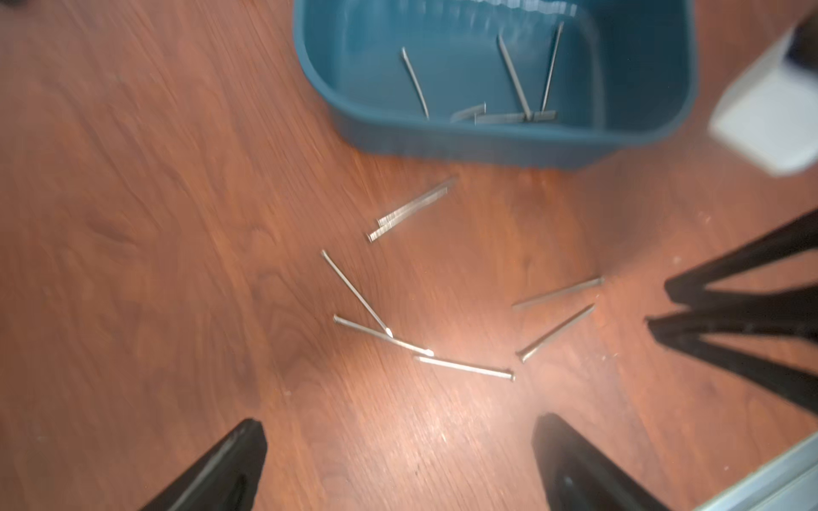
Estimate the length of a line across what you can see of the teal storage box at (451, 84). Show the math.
True size ≈ 23.0 cm
Edge pixels: (311, 84), (696, 84)
Apparent size = 696 - 311 = 385 px
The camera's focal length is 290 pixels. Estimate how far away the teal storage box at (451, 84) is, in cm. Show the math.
Depth = focal length × true size / apparent size = 290 × 23.0 / 385 = 17.3 cm
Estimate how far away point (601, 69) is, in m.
0.24
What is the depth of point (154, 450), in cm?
18.7
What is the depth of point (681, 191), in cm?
24.1
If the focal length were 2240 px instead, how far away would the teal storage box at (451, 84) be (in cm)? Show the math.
Depth = focal length × true size / apparent size = 2240 × 23.0 / 385 = 133.8 cm
